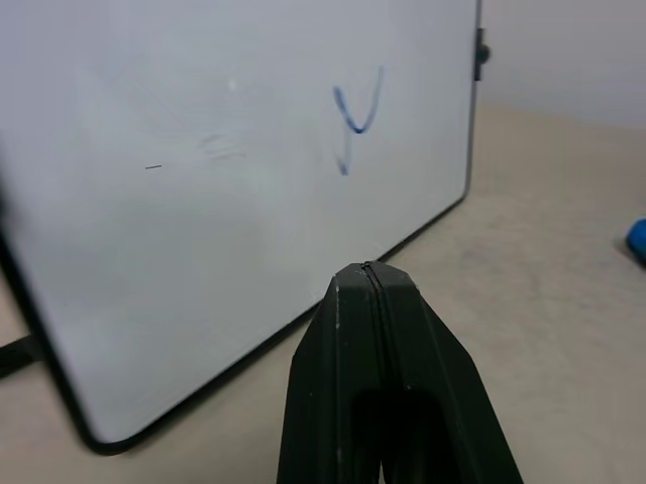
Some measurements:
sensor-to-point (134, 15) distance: 110 millimetres
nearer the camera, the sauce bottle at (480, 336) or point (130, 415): not found
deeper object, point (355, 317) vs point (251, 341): point (251, 341)
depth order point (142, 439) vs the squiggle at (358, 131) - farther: the squiggle at (358, 131)
